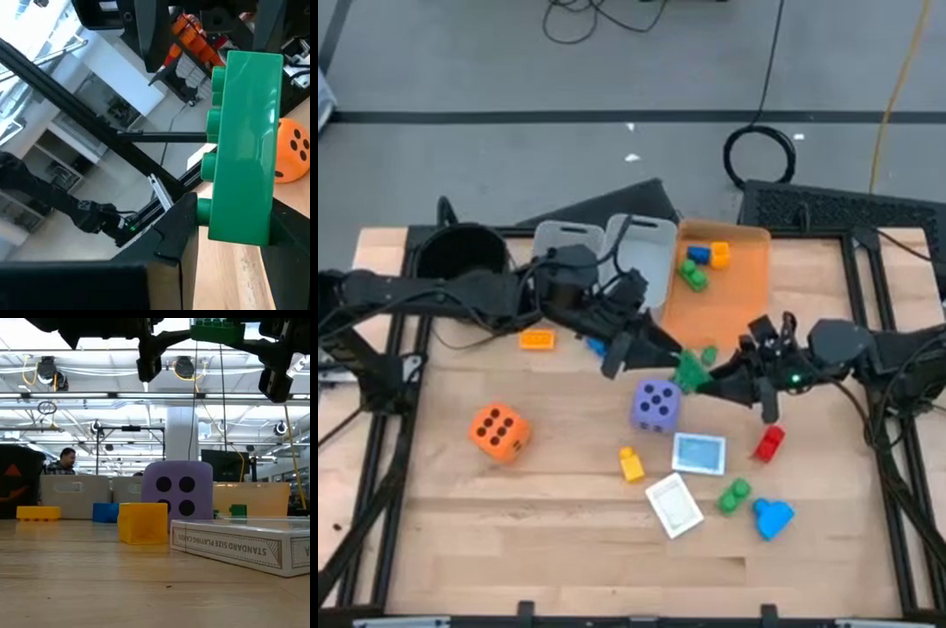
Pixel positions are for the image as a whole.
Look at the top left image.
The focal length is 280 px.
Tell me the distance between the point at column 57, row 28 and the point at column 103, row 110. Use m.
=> about 1.446 m
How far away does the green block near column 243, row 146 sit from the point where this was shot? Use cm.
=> about 8.6 cm
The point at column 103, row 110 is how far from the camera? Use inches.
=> about 203.9 in
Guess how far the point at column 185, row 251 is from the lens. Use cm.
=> about 6.5 cm
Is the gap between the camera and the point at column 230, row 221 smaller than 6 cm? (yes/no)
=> no
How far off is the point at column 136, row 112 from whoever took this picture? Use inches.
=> about 207.2 in
